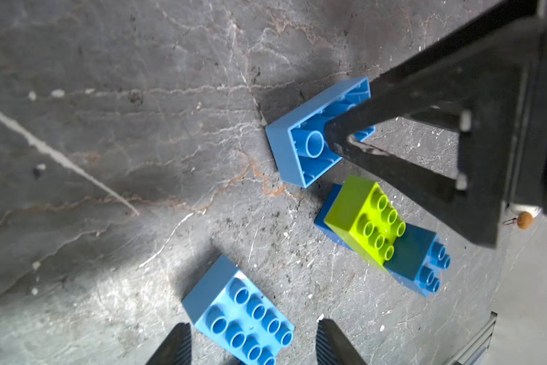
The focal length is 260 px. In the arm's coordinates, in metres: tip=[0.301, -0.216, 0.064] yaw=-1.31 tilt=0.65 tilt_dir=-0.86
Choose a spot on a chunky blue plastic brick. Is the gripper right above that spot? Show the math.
Chunky blue plastic brick: at (228, 307)
Where the gripper would land: (213, 293)
Gap right in the image ≈ 0.005 m
Gap up in the image ≈ -0.008 m
Image right, in the arm's axes = (cos(yaw), sin(yaw)) = (cos(-1.31), sin(-1.31)) = (0.258, -0.966)
Image up, in the arm's axes = (-sin(yaw), cos(yaw)) = (0.966, 0.258)
Move = gap right * image right + gap up * image up = 0.005 * (0.258, -0.966) + (-0.008) * (0.966, 0.258) = (-0.006, -0.007) m
New position = tip + move = (0.301, -0.216) + (-0.006, -0.007) = (0.295, -0.223) m
Distance to move = sqrt((-0.006)^2 + (-0.007)^2) = 0.009 m
Lined up (within 0.02 m)? 0.009 < 0.02, so yes
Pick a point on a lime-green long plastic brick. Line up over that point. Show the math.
Lime-green long plastic brick: at (364, 219)
Where the gripper would land: (213, 293)
Gap right in the image ≈ 0.079 m
Gap up in the image ≈ 0.027 m
Image right, in the arm's axes = (cos(yaw), sin(yaw)) = (cos(-1.31), sin(-1.31)) = (0.258, -0.966)
Image up, in the arm's axes = (-sin(yaw), cos(yaw)) = (0.966, 0.258)
Move = gap right * image right + gap up * image up = 0.079 * (0.258, -0.966) + 0.027 * (0.966, 0.258) = (0.046, -0.069) m
New position = tip + move = (0.301, -0.216) + (0.046, -0.069) = (0.347, -0.285) m
Distance to move = sqrt(0.046^2 + (-0.069)^2) = 0.083 m
Lined up before moving (within 0.02 m)? 0.083 >= 0.02, so no
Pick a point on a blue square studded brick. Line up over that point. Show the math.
Blue square studded brick: at (420, 257)
Where the gripper would land: (213, 293)
Gap right in the image ≈ 0.115 m
Gap up in the image ≈ 0.001 m
Image right, in the arm's axes = (cos(yaw), sin(yaw)) = (cos(-1.31), sin(-1.31)) = (0.258, -0.966)
Image up, in the arm's axes = (-sin(yaw), cos(yaw)) = (0.966, 0.258)
Move = gap right * image right + gap up * image up = 0.115 * (0.258, -0.966) + 0.001 * (0.966, 0.258) = (0.031, -0.111) m
New position = tip + move = (0.301, -0.216) + (0.031, -0.111) = (0.332, -0.327) m
Distance to move = sqrt(0.031^2 + (-0.111)^2) = 0.115 m
Lined up before moving (within 0.02 m)? 0.115 >= 0.02, so no
